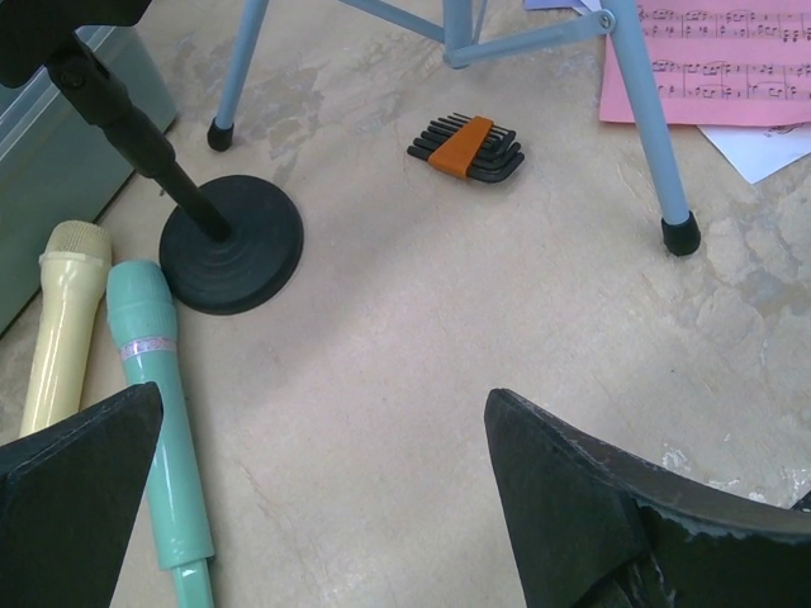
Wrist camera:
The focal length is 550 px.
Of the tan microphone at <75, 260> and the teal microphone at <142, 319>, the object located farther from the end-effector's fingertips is the tan microphone.
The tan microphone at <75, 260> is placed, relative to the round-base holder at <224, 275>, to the left in this shot.
